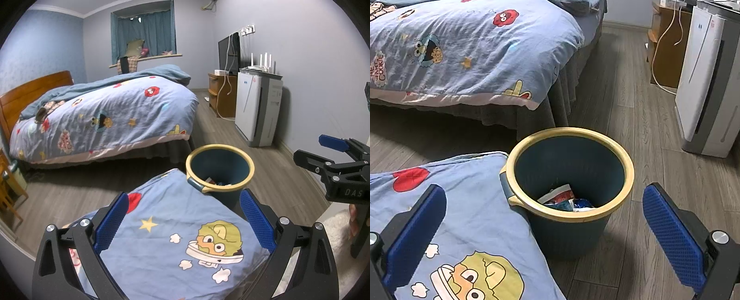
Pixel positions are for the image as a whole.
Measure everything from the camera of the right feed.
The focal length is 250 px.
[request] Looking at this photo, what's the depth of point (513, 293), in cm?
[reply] 31.9 cm
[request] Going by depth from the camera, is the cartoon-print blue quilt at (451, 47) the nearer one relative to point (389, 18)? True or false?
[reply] true
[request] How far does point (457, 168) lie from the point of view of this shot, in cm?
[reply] 50.8 cm
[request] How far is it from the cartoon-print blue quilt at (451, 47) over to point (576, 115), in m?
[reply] 0.647 m
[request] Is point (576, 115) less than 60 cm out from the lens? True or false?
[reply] false
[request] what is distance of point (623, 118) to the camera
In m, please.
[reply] 1.130 m
